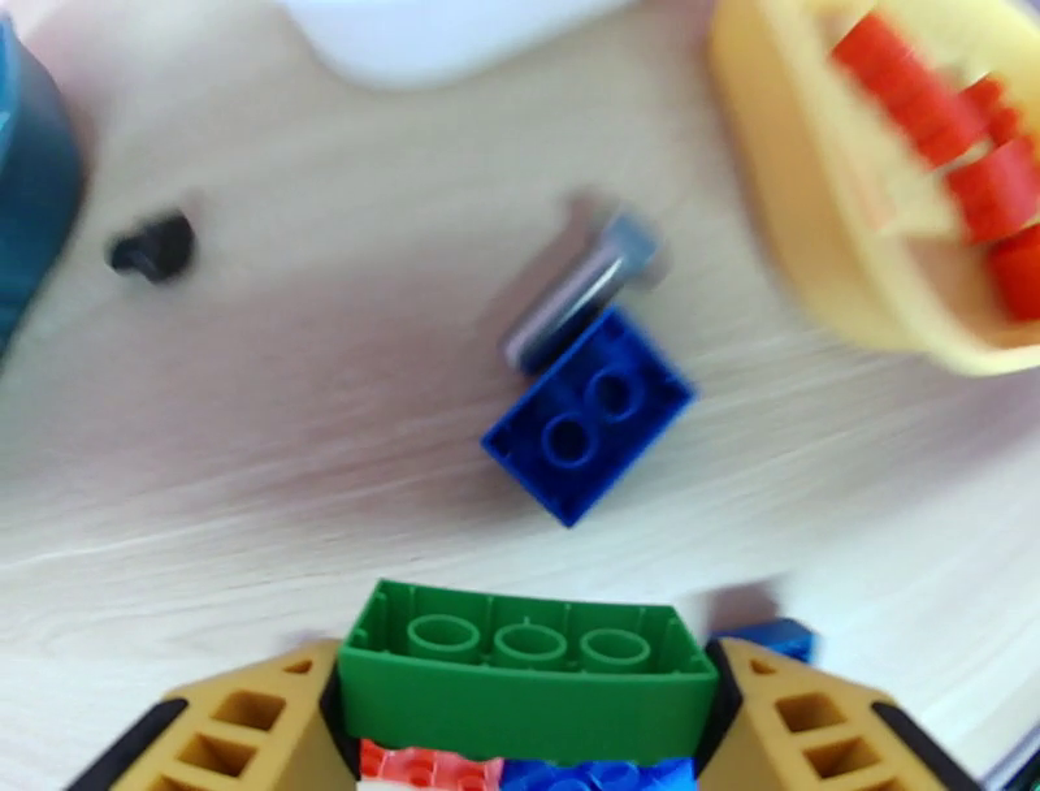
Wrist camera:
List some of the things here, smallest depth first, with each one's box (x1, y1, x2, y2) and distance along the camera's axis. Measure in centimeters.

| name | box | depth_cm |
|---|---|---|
| yellow plastic bin | [710, 0, 1040, 376] | 9.3 |
| white plastic bin | [276, 0, 634, 90] | 12.3 |
| red toy brick | [832, 12, 913, 81] | 13.0 |
| black plastic part | [109, 212, 195, 284] | 13.4 |
| metal bolt | [500, 204, 664, 375] | 13.4 |
| red toy brick | [360, 739, 503, 791] | 13.6 |
| blue toy brick | [482, 308, 696, 527] | 13.8 |
| blue toy brick | [711, 618, 816, 664] | 14.1 |

